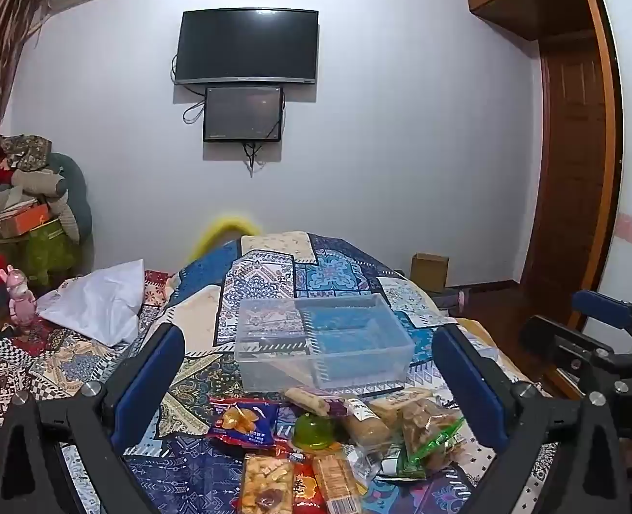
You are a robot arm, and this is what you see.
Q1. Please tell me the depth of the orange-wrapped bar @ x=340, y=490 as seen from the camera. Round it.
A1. Approximately 9 inches.

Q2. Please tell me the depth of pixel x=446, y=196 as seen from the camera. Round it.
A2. Approximately 68 inches.

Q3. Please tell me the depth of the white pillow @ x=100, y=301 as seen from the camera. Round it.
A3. Approximately 31 inches.

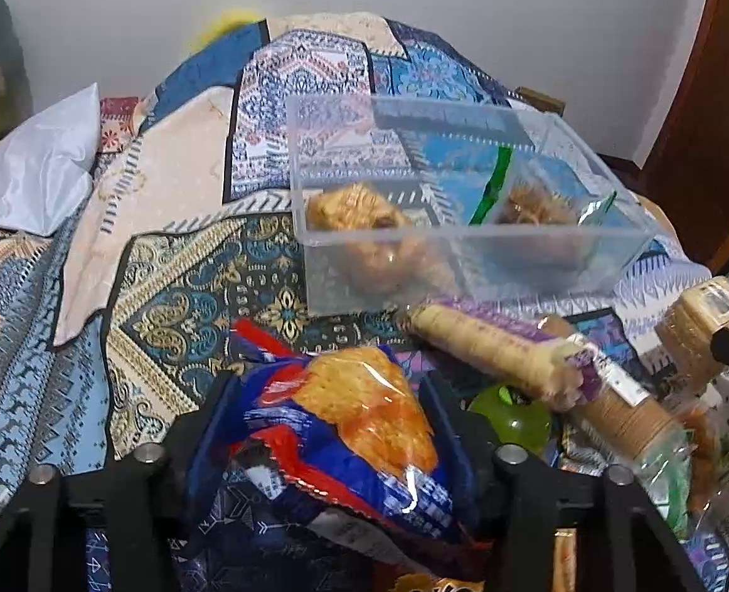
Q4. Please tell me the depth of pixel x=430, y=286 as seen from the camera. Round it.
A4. Approximately 9 inches.

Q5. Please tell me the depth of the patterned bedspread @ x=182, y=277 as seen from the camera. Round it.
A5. Approximately 9 inches.

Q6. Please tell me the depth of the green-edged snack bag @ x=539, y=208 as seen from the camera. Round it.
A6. Approximately 10 inches.

